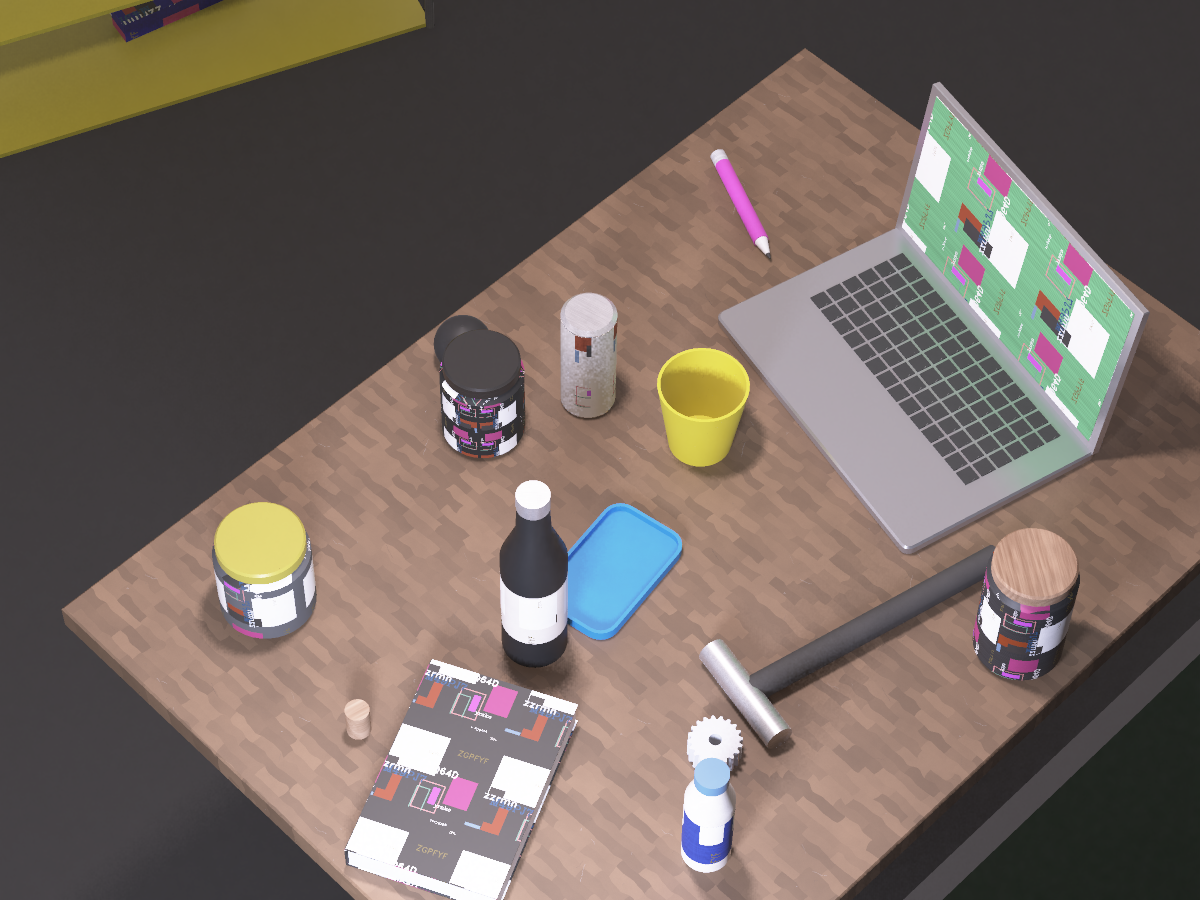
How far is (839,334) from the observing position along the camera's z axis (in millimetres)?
2964

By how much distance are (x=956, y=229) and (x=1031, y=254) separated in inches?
4.65

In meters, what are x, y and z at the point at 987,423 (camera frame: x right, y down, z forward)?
(0.370, -0.025, 2.902)

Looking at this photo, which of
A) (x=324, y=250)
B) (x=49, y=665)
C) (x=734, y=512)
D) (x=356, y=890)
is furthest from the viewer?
(x=324, y=250)

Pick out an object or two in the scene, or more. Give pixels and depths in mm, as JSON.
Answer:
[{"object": "bottle", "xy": [534, 582], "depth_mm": 2638}, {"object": "cylinder", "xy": [358, 719], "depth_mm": 2679}]

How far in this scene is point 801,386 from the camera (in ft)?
9.602

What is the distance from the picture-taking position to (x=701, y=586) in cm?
280.5

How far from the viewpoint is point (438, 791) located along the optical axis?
264.3cm

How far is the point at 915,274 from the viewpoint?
300.8 cm

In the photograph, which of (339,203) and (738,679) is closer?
(738,679)

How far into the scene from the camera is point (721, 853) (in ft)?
8.566

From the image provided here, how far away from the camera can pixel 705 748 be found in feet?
8.789

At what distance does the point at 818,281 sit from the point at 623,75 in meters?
1.190

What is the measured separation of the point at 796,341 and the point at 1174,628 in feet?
2.893

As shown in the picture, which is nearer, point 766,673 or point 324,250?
point 766,673

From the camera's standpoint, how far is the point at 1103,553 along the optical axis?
283.2 centimetres

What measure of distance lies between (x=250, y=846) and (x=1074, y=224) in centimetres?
137.6

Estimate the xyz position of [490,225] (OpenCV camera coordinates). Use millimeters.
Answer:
(-143, -294, 3970)
